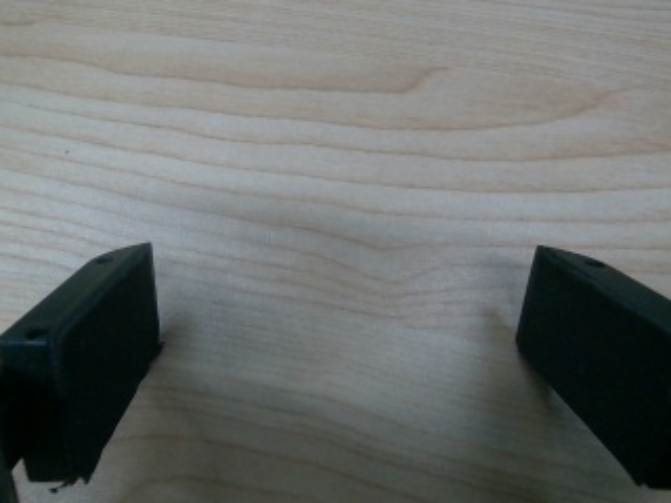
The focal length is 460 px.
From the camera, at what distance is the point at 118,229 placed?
0.11 m

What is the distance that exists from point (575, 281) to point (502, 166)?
56 mm

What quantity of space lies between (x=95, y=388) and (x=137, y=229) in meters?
0.06

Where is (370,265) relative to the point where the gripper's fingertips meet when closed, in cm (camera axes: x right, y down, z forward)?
(1.0, -0.5, -0.2)

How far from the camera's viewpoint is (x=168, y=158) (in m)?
0.12

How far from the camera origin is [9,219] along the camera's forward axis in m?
0.11

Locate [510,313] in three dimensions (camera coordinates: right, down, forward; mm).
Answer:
(40, 14, 108)

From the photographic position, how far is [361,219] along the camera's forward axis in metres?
0.12

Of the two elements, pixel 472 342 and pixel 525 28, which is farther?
pixel 525 28

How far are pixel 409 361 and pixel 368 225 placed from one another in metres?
0.04

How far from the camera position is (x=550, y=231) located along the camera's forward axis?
0.390ft

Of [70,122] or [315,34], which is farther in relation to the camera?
[315,34]

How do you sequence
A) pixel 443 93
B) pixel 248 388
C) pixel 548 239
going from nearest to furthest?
pixel 248 388
pixel 548 239
pixel 443 93

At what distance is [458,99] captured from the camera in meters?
0.14

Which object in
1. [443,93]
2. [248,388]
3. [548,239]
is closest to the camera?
[248,388]

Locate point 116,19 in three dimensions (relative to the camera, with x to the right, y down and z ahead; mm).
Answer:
(-73, -78, 145)

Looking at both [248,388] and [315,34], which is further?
[315,34]

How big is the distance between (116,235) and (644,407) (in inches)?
4.30

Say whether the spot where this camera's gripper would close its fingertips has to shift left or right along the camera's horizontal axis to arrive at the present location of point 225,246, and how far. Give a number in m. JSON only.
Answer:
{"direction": "left", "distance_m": 0.025}

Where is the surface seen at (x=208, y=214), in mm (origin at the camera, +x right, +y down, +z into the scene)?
(-32, -9, 114)

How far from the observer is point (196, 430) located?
0.09 metres

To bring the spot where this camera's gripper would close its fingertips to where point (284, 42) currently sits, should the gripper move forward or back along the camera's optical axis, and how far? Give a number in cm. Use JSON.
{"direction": "forward", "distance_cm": 3.2}

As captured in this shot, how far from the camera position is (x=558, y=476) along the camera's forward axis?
93 mm

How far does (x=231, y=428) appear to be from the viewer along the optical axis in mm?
91

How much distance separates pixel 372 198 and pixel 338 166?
13 mm

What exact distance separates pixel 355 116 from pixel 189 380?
85 millimetres

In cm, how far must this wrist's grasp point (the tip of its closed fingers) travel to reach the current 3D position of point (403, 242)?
2.1
